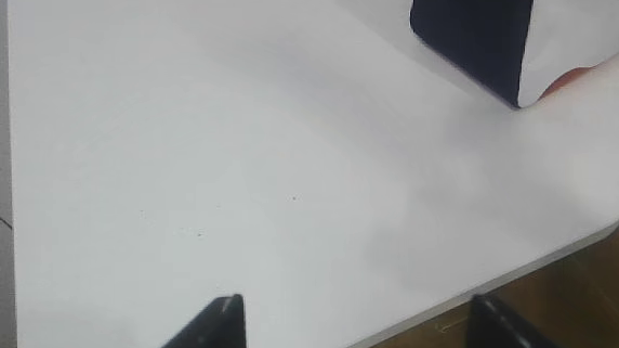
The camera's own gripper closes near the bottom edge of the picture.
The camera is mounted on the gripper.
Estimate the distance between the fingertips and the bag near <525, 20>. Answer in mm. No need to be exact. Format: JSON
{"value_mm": 313}

